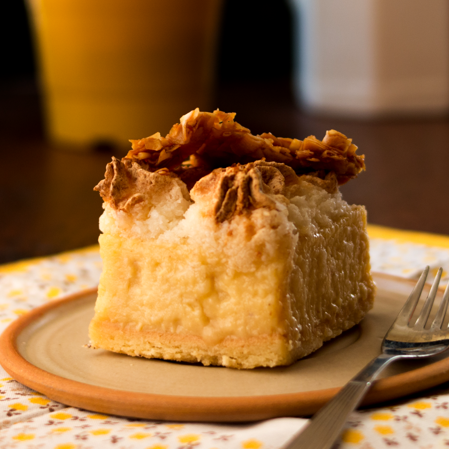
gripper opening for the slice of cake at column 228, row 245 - 9 cm
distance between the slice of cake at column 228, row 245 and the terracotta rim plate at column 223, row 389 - 5 cm
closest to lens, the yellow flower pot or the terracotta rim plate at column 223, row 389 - The terracotta rim plate
